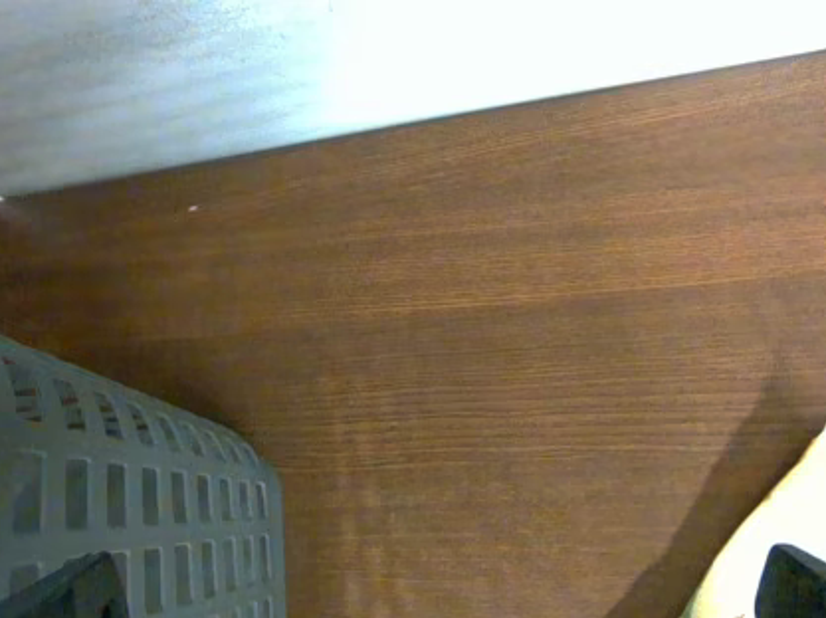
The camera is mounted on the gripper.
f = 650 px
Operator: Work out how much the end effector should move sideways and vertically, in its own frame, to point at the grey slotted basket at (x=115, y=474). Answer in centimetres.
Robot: left 15.0 centimetres; down 10.4 centimetres
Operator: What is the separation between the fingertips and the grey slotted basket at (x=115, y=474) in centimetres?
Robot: ~24.8 centimetres
